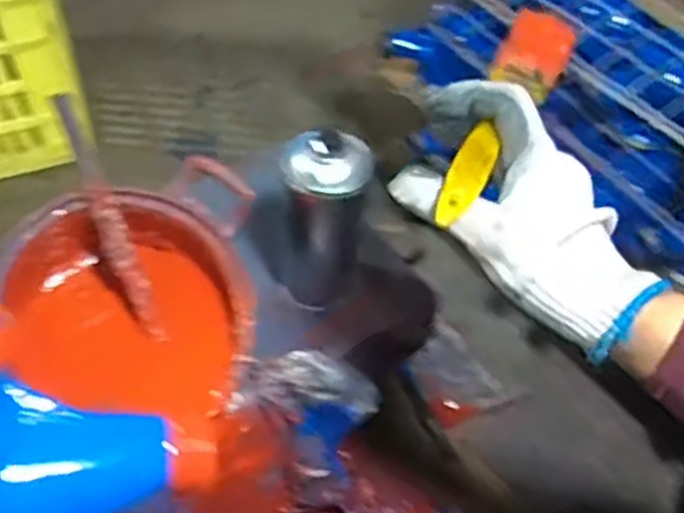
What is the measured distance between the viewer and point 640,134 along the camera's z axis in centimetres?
77.5

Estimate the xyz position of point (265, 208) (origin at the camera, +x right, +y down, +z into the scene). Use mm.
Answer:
(-72, -43, 716)

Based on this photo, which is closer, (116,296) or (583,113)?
(116,296)

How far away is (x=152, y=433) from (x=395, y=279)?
0.485 meters

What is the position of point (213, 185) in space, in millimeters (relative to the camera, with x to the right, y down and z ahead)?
(-104, -56, 623)

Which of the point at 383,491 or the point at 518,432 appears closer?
the point at 383,491

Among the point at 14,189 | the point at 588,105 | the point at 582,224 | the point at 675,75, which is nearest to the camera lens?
the point at 582,224

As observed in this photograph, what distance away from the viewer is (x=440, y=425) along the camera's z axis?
36.04 inches

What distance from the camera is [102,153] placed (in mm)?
1197

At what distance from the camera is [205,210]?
0.624 m

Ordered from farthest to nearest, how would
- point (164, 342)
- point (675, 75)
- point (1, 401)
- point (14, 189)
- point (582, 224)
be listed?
point (14, 189)
point (675, 75)
point (164, 342)
point (582, 224)
point (1, 401)

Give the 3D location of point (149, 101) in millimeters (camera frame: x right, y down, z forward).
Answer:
(-323, -258, 1295)

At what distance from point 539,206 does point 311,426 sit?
31.2 centimetres

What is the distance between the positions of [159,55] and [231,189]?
84.2 cm

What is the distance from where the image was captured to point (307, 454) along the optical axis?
2.226ft

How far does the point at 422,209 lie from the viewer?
1.422 feet

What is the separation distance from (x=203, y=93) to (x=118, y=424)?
43.93 inches

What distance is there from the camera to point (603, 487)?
0.933 metres

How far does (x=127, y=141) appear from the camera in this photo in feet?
4.025

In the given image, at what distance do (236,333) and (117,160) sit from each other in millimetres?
675

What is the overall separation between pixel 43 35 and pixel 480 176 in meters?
0.812

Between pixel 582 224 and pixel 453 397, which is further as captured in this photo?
pixel 453 397

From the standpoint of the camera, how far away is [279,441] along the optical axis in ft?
2.142
